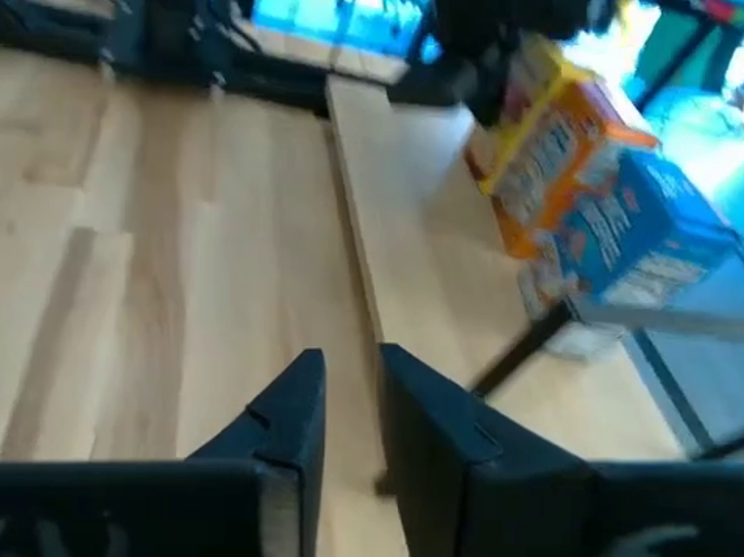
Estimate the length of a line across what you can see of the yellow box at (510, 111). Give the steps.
Real span ≈ 12.3 cm
Endpoints: (467, 162), (561, 53)
Apparent span = √((561 − 467)² + (162 − 53)²) = 144 px
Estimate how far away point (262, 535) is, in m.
0.04
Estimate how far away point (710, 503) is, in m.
0.04
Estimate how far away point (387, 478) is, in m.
0.30
